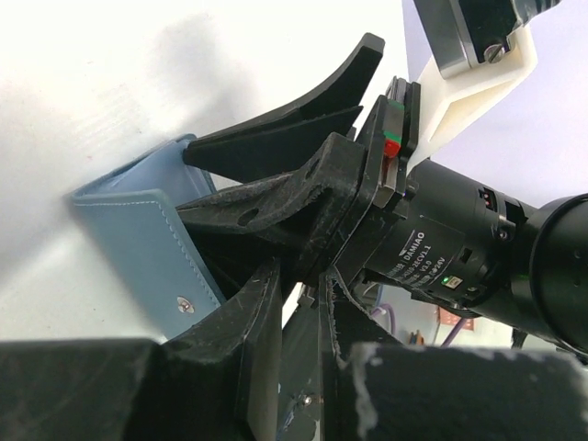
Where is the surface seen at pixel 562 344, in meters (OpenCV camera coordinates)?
(0.098, 0.045, 0.138)

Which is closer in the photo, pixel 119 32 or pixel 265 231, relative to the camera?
pixel 265 231

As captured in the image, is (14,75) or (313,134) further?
(313,134)

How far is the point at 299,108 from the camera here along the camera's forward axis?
0.641ft

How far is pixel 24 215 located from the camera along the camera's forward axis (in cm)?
16.9

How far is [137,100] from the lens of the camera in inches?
8.21

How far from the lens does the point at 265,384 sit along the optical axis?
91 millimetres

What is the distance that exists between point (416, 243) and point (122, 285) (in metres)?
0.150

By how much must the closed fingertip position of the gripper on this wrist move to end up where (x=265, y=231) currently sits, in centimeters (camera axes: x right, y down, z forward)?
(-1.4, -1.4, 0.2)

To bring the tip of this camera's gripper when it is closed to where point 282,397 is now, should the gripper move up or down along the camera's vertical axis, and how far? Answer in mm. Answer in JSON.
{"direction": "down", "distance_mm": 141}

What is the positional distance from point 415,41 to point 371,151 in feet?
1.780

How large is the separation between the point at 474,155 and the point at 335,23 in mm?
400

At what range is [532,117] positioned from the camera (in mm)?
581

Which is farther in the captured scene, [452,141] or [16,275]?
[452,141]

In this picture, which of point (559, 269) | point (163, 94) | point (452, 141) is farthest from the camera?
point (452, 141)

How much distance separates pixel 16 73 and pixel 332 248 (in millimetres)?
142

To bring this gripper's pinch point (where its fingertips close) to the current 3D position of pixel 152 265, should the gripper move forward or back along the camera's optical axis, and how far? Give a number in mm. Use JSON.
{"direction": "forward", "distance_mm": 29}

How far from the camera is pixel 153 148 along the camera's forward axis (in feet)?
0.721

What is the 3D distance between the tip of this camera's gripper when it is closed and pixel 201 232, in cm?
4.7

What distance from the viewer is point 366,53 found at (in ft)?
0.569

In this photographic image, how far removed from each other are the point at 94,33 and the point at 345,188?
148 millimetres

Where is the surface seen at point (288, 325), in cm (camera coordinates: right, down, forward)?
(-0.5, 9.3, 35.3)

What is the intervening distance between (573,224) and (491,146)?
57.7cm

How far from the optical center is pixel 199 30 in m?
0.239

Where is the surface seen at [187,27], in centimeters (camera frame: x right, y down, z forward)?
(-6.0, -11.1, 23.2)

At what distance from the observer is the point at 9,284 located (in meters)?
0.167

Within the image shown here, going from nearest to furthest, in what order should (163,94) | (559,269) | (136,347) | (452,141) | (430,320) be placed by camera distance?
1. (136,347)
2. (559,269)
3. (163,94)
4. (452,141)
5. (430,320)
